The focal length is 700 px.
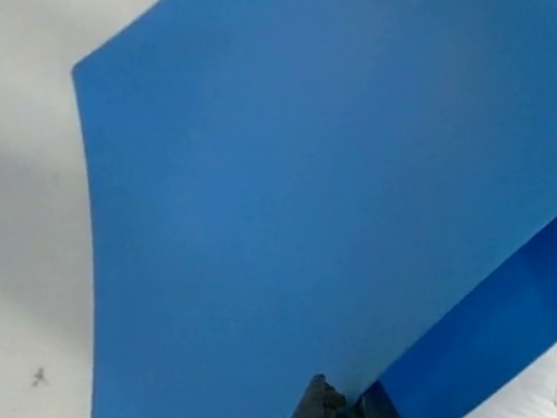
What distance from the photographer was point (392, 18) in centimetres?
22.2

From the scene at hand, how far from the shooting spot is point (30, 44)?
1.419 ft

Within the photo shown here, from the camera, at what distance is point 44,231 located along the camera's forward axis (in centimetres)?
38.8

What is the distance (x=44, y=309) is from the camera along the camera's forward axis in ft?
1.222

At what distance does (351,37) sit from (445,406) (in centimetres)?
12.3

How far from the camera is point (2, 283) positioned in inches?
15.17

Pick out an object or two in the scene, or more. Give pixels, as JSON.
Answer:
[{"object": "blue folder", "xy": [305, 156]}]

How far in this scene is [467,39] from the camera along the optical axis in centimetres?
19.2

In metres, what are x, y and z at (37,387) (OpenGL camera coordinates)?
(-0.122, -0.091, -0.359)

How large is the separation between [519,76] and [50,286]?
28.2cm

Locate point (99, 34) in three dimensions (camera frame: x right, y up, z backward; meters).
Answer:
(-0.101, 0.098, -0.420)

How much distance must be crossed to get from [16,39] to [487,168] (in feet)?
1.148

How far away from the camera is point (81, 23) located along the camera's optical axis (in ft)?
1.401

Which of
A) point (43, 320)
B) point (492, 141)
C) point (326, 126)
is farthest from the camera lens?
point (43, 320)

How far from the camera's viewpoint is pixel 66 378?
1.167ft

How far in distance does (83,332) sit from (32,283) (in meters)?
0.043

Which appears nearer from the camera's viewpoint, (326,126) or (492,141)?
(492,141)

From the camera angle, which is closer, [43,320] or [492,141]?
[492,141]
